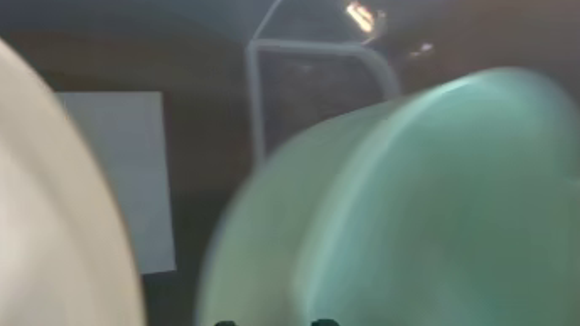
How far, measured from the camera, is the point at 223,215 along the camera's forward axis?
0.23 meters

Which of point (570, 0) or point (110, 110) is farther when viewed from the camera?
point (110, 110)

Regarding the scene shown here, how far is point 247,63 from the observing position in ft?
0.79

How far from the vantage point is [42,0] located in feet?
0.65

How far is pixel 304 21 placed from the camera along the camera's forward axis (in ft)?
0.77

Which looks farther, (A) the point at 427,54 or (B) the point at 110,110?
(A) the point at 427,54

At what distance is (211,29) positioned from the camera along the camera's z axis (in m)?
0.23

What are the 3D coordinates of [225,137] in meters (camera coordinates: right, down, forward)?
(-0.028, -0.011, 0.233)

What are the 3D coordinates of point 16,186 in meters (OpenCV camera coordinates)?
(-0.078, 0.007, 0.155)

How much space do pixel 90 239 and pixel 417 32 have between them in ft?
0.58

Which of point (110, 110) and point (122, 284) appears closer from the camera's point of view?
point (122, 284)

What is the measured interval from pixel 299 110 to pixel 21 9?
0.12 m

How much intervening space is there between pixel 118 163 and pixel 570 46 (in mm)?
177

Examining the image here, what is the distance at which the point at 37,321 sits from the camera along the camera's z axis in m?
0.16

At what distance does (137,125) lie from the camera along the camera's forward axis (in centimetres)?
21.8

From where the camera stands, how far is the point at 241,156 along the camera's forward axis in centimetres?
23.6

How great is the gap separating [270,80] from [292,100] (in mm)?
14

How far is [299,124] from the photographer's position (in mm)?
249

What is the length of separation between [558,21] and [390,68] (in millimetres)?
89

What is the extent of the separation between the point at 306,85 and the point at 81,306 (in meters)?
0.14

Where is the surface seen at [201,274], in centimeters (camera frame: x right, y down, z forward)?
(-3.6, 4.5, 22.2)

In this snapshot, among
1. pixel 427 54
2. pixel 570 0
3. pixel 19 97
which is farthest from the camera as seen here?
pixel 427 54

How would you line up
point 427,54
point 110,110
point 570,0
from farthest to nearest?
point 427,54, point 110,110, point 570,0
